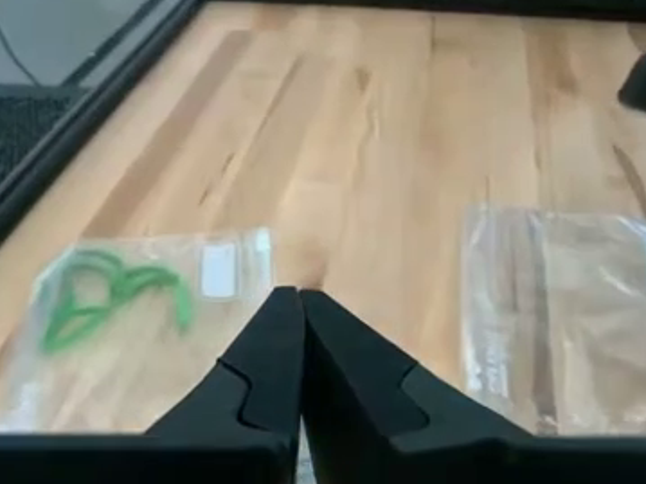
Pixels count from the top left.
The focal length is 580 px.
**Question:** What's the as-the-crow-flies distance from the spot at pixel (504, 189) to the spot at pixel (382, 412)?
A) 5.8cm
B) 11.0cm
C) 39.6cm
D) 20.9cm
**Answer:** C) 39.6cm

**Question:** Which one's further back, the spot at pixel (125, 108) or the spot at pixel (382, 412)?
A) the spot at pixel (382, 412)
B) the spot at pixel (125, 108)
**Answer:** B) the spot at pixel (125, 108)

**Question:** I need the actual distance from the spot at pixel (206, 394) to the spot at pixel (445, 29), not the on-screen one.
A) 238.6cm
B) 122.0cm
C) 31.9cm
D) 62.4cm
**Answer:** D) 62.4cm

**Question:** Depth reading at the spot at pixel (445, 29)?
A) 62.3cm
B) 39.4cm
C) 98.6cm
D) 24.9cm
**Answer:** A) 62.3cm

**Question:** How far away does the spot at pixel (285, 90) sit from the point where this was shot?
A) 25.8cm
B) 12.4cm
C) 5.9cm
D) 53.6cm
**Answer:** D) 53.6cm

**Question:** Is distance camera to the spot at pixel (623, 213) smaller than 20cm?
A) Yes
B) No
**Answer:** B) No

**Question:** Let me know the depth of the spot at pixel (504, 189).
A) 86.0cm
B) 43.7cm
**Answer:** B) 43.7cm

